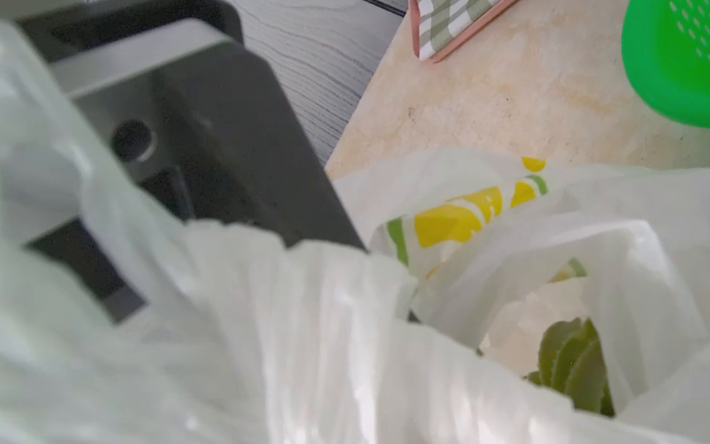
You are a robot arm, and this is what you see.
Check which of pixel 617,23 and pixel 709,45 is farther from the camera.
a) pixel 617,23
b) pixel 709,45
a
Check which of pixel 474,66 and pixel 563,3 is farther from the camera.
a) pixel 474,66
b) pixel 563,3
a
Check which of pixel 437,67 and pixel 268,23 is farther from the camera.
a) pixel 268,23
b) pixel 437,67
a
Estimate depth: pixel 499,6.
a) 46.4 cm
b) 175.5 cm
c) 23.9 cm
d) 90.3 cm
a
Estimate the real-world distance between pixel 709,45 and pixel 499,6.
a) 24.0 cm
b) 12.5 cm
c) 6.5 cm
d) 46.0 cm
a
